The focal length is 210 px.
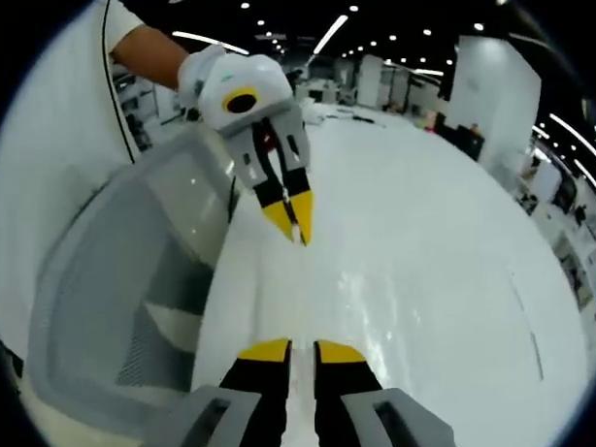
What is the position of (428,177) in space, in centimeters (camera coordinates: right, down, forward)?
(40.8, -15.2, 54.2)

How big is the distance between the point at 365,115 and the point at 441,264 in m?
1.263

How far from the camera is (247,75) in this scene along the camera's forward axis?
123 millimetres

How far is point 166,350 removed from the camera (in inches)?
6.72

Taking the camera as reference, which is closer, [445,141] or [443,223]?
[443,223]

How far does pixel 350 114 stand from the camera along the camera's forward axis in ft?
3.781

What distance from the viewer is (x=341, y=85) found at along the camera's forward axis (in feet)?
14.544

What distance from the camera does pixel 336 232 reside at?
331 mm

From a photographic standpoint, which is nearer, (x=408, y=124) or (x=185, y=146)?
(x=185, y=146)

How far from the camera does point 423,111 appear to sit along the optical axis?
383.7cm

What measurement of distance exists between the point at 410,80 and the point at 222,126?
19.181ft

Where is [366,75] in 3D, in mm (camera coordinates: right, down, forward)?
(1737, -3906, 4094)

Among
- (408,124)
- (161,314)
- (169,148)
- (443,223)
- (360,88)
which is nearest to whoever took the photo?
(161,314)

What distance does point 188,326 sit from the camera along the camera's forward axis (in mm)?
214

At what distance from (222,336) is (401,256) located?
0.924 feet

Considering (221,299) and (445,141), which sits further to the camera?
(445,141)

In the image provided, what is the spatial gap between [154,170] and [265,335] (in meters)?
0.291

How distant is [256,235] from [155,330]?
0.208 meters

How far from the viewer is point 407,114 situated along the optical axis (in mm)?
4274

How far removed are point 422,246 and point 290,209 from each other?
0.263m

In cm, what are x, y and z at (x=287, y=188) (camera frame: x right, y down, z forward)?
(-0.9, -3.2, 18.8)

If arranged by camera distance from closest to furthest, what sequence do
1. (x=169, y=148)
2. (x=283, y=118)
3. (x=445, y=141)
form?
(x=283, y=118)
(x=169, y=148)
(x=445, y=141)

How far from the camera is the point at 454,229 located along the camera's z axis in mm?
359
